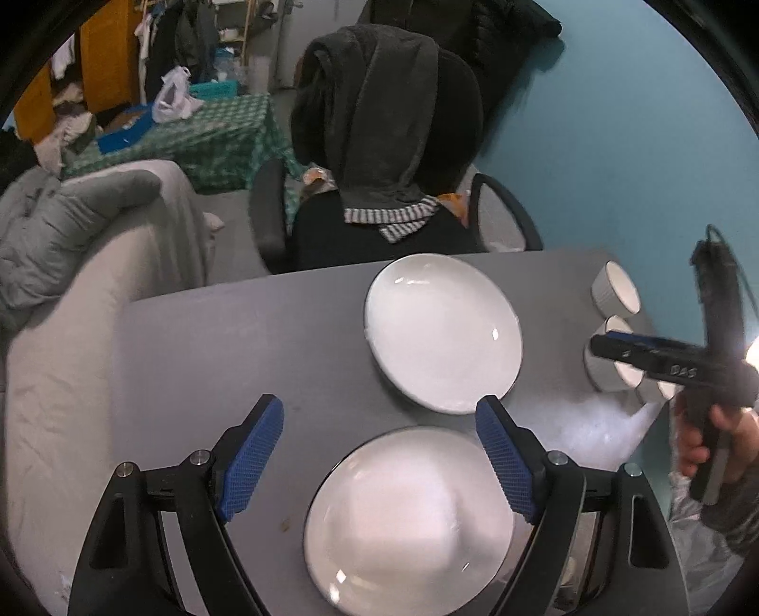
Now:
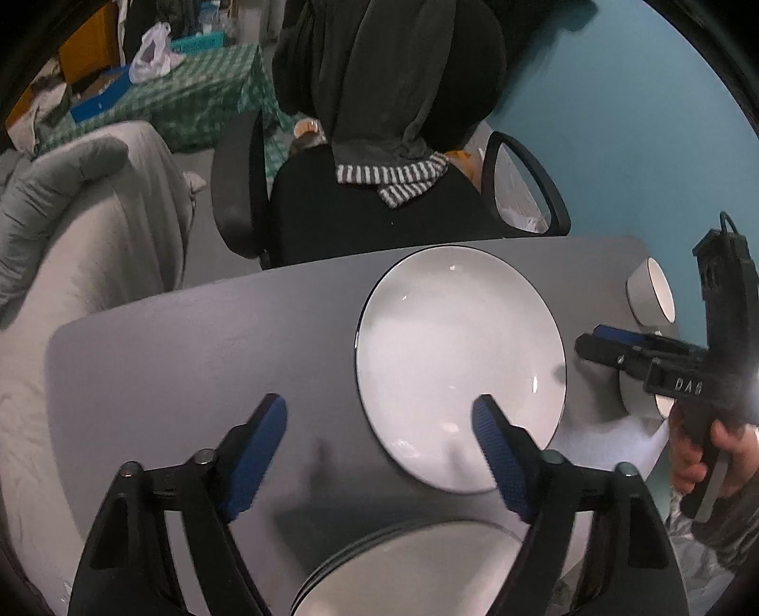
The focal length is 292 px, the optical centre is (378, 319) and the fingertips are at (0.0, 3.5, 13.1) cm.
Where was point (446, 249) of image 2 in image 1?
[426, 256]
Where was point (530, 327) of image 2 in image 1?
[494, 314]
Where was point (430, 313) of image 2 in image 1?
[415, 309]
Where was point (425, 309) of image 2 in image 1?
[411, 306]
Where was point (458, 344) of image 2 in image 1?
[438, 334]
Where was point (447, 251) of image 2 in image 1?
[426, 257]
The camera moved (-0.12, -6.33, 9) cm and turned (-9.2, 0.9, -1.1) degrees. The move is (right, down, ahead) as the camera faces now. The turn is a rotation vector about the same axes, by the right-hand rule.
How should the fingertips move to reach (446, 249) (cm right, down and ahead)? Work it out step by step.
Match in image 1: (426, 256)
Lens distortion: small
Corrected for the turn = (426, 256) rotated by (9.2, -0.9, 1.1) degrees = (425, 206)
Shift in y = 206 - 249 = -43 px
Pixels from centre = 206 - 319 = -113 px
Depth = (focal length * move down - pixels from centre * move ahead) / shift = (292 * (-6.33) - (-113) * 9) / (-43) = (-1848.36 - (-1017)) / (-43) = -831.36 / (-43) = 19.3 cm
Right of the camera ≈ 4.7 cm
Down from the camera ≈ -4.8 cm
Offset = (right, down, depth) - fingertips = (4.7, -4.8, 19.3) - (0.0, 3.5, 13.1) = (4.7, -8.3, 6.2) cm
Would closing now pinch that exact spot? no
